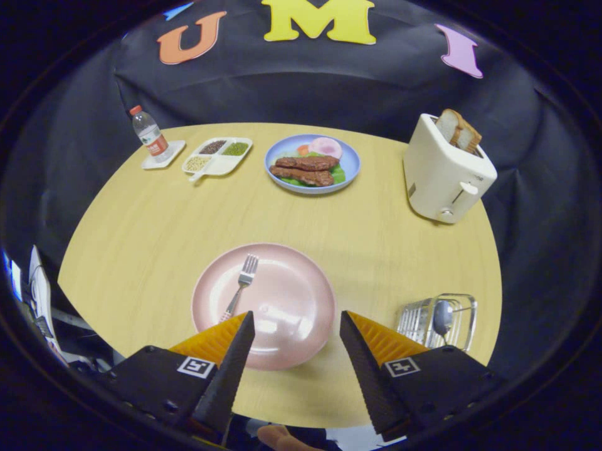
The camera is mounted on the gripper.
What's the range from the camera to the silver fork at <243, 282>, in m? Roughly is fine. It's 0.28 meters away.
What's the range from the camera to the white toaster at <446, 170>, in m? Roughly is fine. It's 0.25 meters away.
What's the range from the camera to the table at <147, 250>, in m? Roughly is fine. It's 0.32 meters away.
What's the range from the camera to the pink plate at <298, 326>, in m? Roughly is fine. It's 0.25 meters away.
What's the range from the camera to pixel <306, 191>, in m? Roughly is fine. It's 0.37 meters away.
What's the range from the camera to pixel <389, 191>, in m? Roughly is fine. It's 0.40 meters away.
